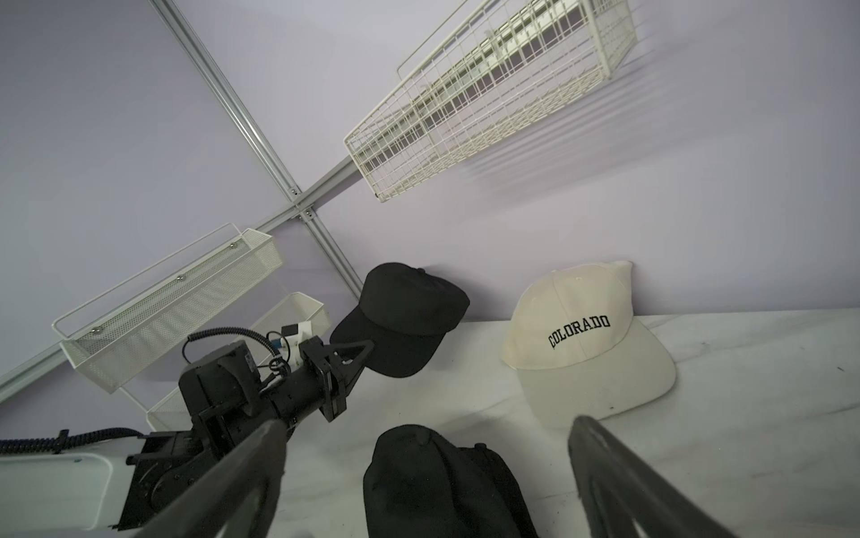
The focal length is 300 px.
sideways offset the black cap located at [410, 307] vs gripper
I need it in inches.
1.1 in left to line up with the black cap located at [410, 307].
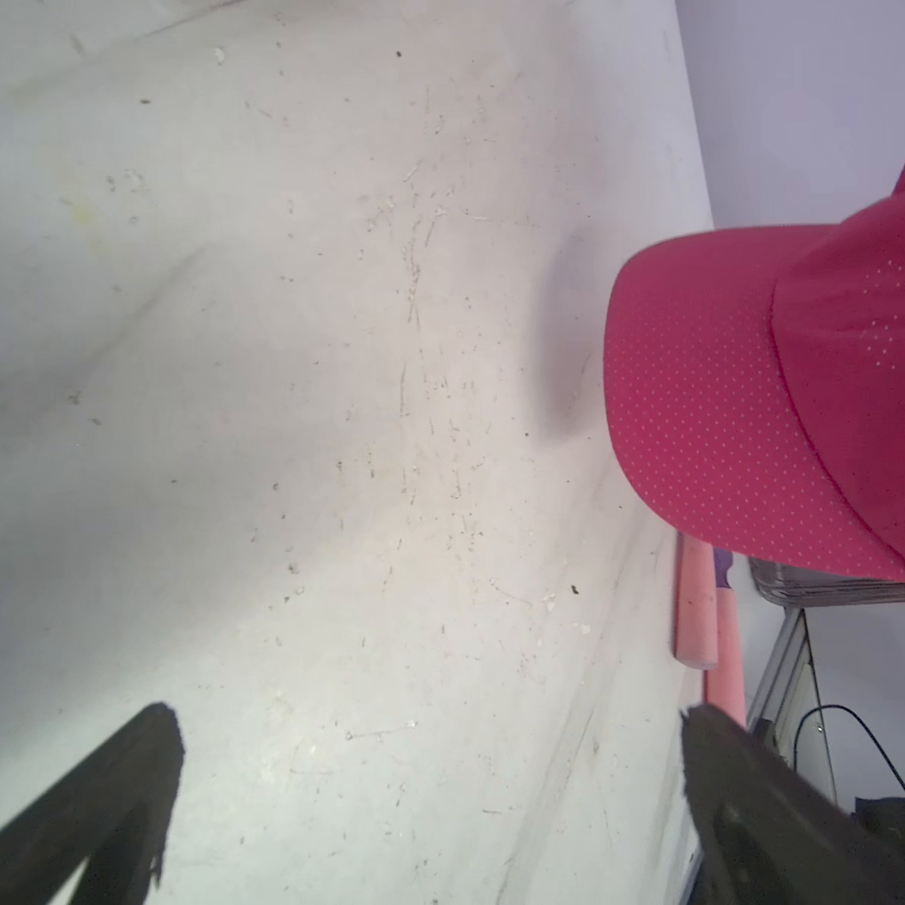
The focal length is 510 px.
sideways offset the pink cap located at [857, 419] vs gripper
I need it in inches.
5.8 in right to line up with the pink cap located at [857, 419].
